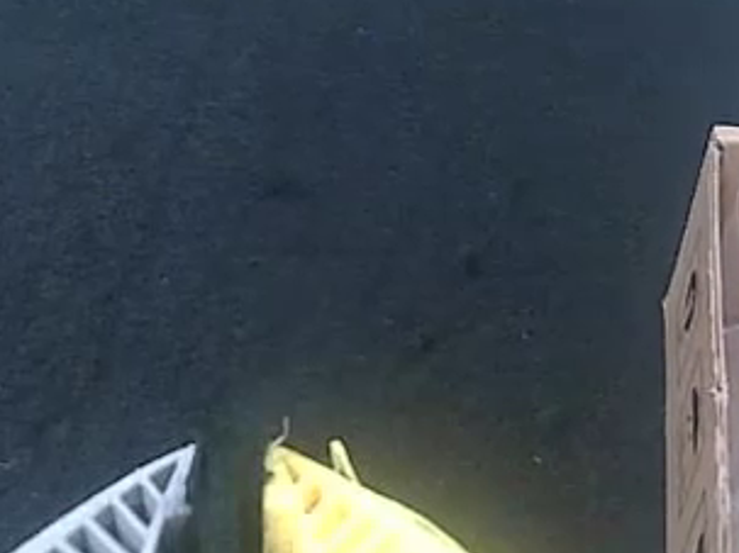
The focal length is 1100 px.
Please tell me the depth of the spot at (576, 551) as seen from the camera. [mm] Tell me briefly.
The depth of the spot at (576, 551) is 247 mm.
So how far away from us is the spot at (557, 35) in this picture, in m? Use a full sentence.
The camera sees the spot at (557, 35) at a depth of 0.389 m.
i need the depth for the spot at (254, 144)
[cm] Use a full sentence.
The spot at (254, 144) lies at roughly 34.8 cm from the camera.
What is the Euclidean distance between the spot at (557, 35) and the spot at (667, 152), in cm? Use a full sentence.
The direct distance between the spot at (557, 35) and the spot at (667, 152) works out to 7.0 cm.
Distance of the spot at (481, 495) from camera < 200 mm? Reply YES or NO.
NO
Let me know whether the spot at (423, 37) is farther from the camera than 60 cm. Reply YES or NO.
NO
